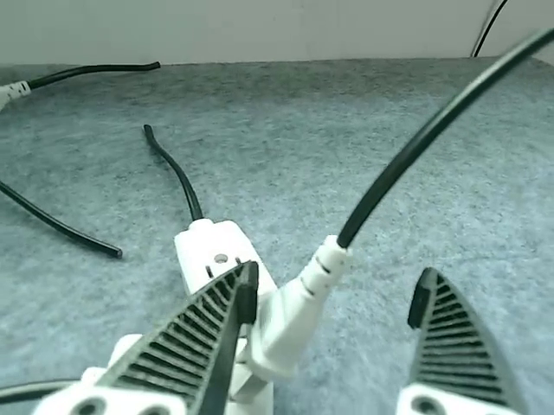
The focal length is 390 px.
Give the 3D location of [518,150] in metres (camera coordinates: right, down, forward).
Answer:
(0.187, -0.047, 0.318)

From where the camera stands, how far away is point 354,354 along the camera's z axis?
0.152 metres

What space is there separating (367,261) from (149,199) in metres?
0.129

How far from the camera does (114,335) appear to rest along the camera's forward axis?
5.98 inches

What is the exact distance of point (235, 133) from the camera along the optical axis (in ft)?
1.015

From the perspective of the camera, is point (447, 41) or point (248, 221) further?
point (447, 41)

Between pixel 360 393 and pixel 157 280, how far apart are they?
0.098m

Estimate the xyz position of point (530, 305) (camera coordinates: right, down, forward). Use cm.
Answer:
(11.1, 4.5, 17.9)

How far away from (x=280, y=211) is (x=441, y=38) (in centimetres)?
35.9

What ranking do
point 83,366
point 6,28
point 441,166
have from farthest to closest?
point 6,28 → point 441,166 → point 83,366

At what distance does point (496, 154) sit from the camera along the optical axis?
0.309m

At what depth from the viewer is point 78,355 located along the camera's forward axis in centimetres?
14.4

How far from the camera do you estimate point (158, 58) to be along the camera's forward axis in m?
0.375

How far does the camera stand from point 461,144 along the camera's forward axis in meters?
0.319

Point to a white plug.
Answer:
(294,311)

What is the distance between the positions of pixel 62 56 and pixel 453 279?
0.360 m

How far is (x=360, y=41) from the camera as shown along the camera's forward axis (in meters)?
0.430

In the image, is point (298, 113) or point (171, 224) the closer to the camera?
point (171, 224)
